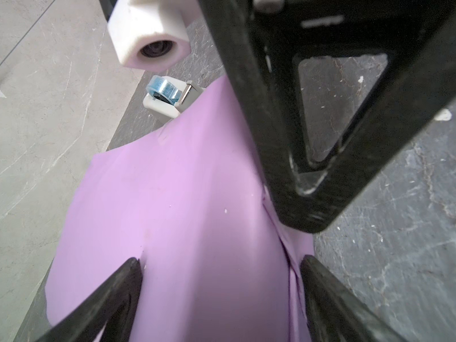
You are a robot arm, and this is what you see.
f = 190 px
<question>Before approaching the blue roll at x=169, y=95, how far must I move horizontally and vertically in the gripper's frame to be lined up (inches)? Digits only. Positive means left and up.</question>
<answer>+2.6, +1.9</answer>
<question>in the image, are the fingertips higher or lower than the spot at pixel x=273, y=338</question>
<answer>higher</answer>
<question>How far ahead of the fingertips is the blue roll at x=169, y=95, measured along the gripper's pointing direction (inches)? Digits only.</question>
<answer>8.3</answer>
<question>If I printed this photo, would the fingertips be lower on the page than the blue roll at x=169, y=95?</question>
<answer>yes</answer>
